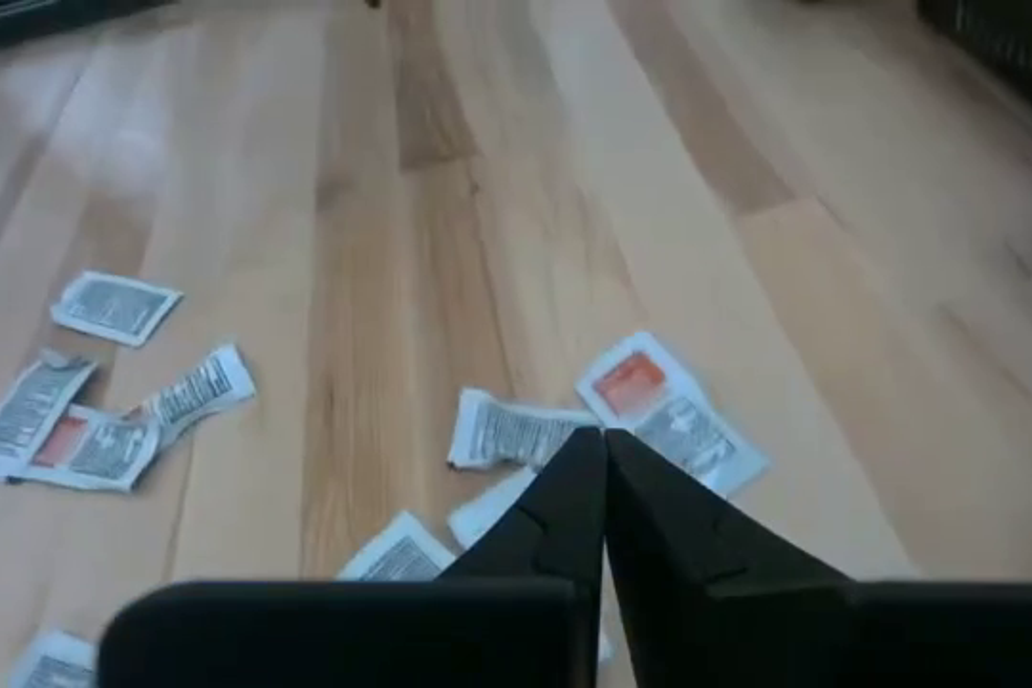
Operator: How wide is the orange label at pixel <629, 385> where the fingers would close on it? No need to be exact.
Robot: Roughly 2 cm.
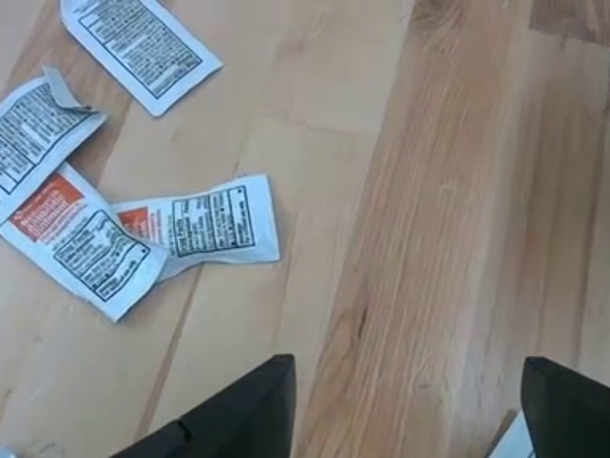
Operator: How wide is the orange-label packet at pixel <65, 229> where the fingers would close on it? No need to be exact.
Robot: Roughly 3 cm.
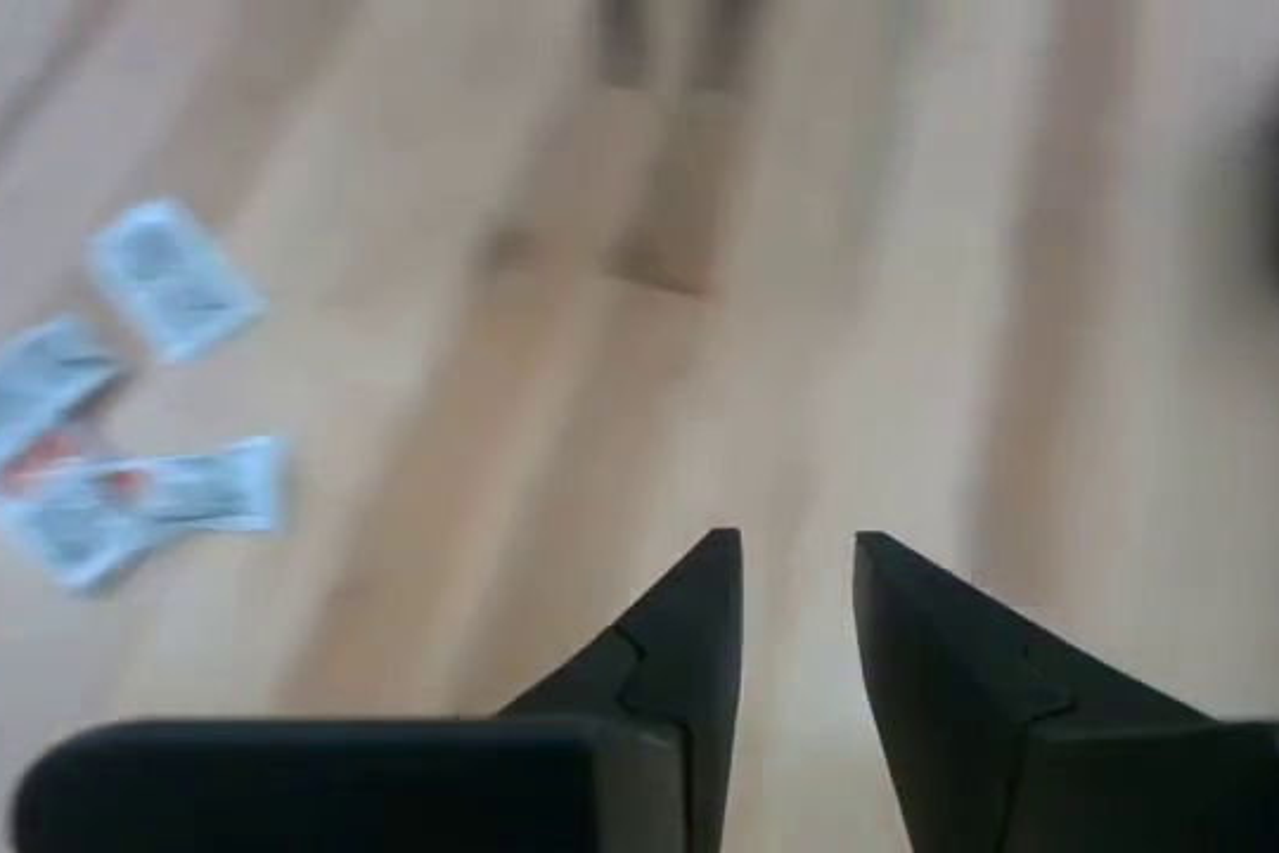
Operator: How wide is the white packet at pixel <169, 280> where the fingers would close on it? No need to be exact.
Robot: Roughly 4 cm.
